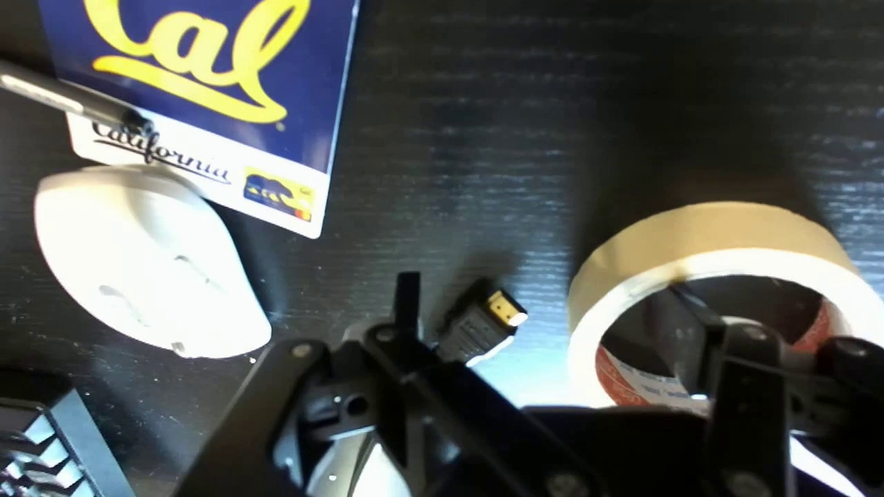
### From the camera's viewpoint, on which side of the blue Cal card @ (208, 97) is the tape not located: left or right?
Left

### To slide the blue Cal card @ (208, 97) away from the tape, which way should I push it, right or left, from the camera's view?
Left

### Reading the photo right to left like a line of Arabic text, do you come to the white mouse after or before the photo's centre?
After

